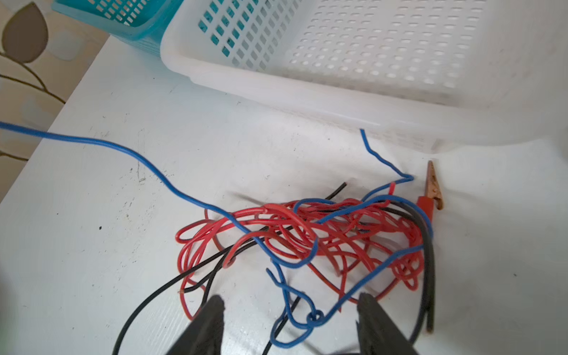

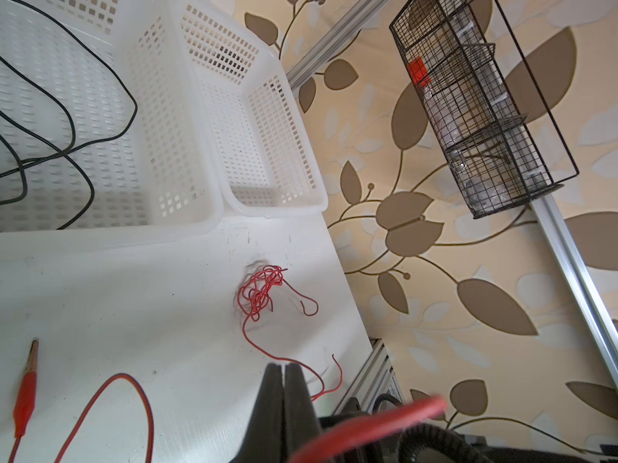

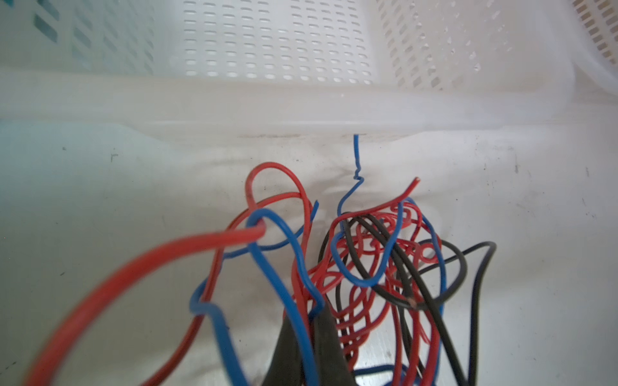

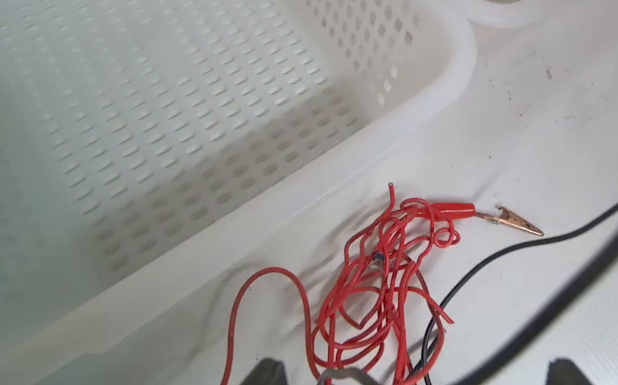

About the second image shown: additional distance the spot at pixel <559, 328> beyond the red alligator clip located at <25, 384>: 34.9 cm.
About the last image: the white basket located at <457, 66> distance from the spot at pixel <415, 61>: 3.9 cm.
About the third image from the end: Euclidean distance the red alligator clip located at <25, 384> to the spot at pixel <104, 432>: 8.1 cm.
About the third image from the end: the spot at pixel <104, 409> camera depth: 23.4 cm.
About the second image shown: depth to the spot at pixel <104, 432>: 22.9 cm.
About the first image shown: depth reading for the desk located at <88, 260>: 31.2 cm.
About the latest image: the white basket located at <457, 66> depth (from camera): 18.7 cm.
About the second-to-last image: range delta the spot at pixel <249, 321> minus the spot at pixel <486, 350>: -3.4 cm.
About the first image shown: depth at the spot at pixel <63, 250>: 34.0 cm.
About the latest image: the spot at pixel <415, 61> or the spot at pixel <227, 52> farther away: The spot at pixel <227, 52>.
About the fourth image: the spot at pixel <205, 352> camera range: 26.0 cm.
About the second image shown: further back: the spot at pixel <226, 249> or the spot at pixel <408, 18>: The spot at pixel <408, 18>.
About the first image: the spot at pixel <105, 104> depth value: 43.1 cm.
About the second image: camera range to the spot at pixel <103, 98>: 31.9 cm.
